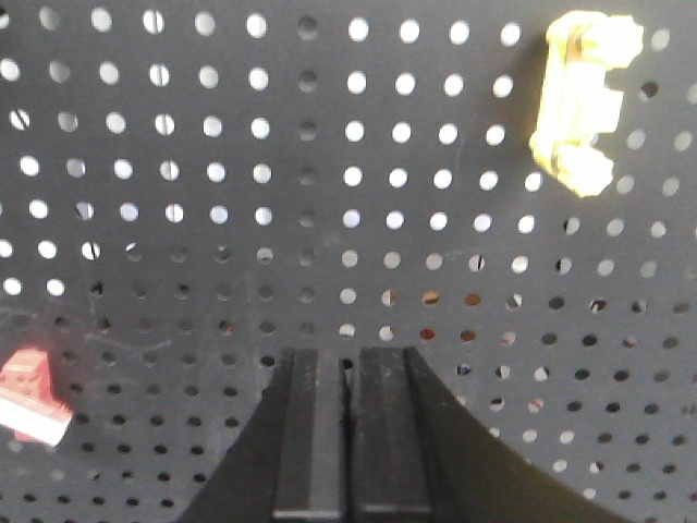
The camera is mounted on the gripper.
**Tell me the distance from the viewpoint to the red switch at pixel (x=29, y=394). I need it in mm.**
Roughly 218 mm from the viewpoint.

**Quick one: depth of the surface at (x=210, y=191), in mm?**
The surface at (x=210, y=191) sits about 191 mm away.

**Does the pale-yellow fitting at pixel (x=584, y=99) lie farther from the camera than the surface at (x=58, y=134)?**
no

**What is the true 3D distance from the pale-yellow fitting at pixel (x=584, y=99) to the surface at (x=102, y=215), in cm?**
Looks like 16 cm.

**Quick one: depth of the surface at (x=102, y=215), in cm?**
Somewhere near 20 cm.

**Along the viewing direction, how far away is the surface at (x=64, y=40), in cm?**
Around 18 cm.

